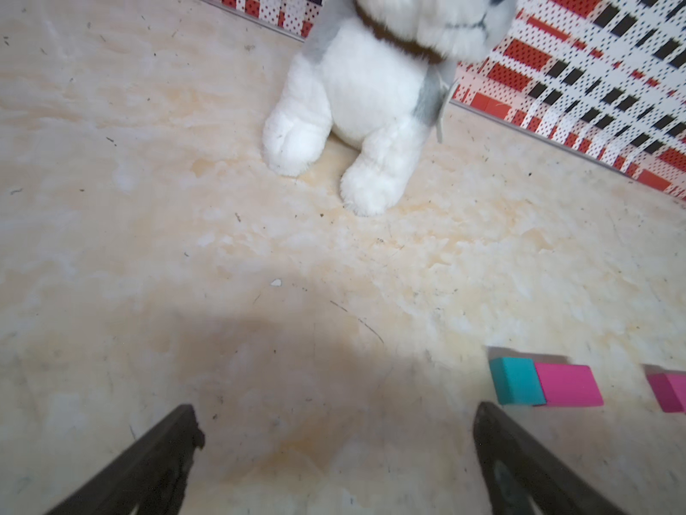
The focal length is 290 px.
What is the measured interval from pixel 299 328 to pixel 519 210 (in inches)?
11.68

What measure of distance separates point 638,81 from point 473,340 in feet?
1.658

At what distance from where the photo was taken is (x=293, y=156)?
0.239 metres

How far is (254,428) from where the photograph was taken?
16.1 cm

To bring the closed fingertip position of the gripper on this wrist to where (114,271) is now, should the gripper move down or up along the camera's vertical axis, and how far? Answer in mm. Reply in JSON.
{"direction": "up", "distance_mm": 42}

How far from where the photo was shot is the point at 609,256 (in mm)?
364

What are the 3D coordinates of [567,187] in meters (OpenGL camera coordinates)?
(0.312, 0.092, -0.414)

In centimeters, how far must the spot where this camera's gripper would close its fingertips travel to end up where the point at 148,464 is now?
5.2

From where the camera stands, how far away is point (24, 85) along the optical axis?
0.211 m

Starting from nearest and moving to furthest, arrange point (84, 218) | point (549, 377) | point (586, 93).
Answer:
point (84, 218) < point (549, 377) < point (586, 93)

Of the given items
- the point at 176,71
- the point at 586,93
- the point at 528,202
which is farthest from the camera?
the point at 586,93

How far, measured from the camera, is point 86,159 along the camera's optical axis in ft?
0.657

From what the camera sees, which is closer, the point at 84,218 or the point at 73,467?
the point at 73,467

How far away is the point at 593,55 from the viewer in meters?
0.424

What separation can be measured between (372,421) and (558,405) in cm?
14.7

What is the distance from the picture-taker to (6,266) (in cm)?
15.6

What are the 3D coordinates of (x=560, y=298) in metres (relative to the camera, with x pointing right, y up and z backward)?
(0.216, -0.038, -0.297)

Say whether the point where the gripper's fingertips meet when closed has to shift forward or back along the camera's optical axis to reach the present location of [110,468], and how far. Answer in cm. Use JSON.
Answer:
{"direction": "back", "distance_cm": 3.0}

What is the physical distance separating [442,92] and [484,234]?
15.4cm

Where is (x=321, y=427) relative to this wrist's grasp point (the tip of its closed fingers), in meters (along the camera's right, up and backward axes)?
(-0.010, -0.045, -0.077)

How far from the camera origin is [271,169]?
0.824 ft

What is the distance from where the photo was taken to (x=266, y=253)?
0.700 ft

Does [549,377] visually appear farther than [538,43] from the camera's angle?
No

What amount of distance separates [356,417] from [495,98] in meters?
0.514

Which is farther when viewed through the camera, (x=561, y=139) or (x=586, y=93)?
(x=561, y=139)

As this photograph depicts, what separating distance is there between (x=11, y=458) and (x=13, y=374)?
0.035 metres

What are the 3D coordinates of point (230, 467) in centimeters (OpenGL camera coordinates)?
(-5.9, -10.2, -15.0)
